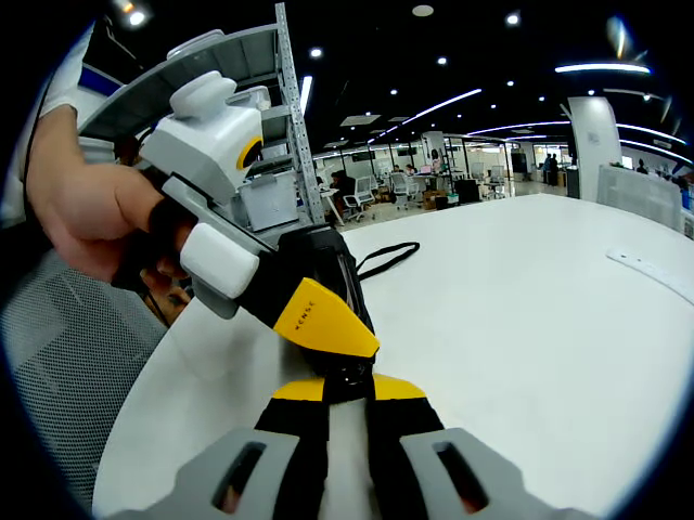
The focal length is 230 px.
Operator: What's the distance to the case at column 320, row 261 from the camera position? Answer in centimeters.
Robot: 11.9 centimeters.
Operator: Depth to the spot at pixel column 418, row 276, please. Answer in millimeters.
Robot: 236 millimeters.
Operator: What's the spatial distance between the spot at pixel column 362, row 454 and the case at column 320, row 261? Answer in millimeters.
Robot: 99 millimeters.
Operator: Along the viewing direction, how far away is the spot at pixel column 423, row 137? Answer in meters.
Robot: 5.012 meters.
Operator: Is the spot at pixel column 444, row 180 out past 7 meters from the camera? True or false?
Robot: False.
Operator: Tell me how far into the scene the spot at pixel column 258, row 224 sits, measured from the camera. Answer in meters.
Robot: 1.074 meters.
